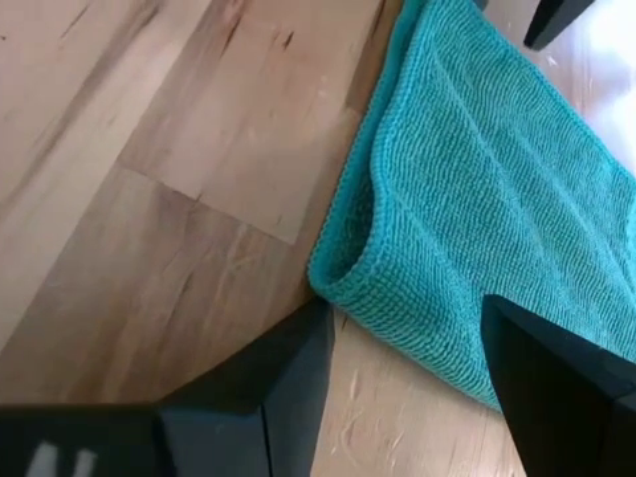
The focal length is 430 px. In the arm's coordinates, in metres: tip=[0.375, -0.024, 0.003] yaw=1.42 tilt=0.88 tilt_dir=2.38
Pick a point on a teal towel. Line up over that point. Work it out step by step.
Teal towel: pixel (490, 204)
Where the gripper would land: (401, 315)
Offset right in the image ≈ 0.043 m
Offset up in the image ≈ 0.043 m
Image right, in the arm's axes = (cos(yaw), sin(yaw)) = (cos(1.42), sin(1.42)) = (0.150, 0.989)
Image up, in the arm's axes = (-sin(yaw), cos(yaw)) = (-0.989, 0.150)
Move = offset right × image right + offset up × image up = 0.043 × (0.150, 0.989) + 0.043 × (-0.989, 0.150) = (-0.036, 0.049) m
Target = tip + move = (0.375, -0.024) + (-0.036, 0.049) = (0.339, 0.025) m
Length of the move = √((-0.036)² + 0.049²) = 0.061 m
Lined up before moving (within 0.02 m)? 0.061 ≥ 0.02, so no
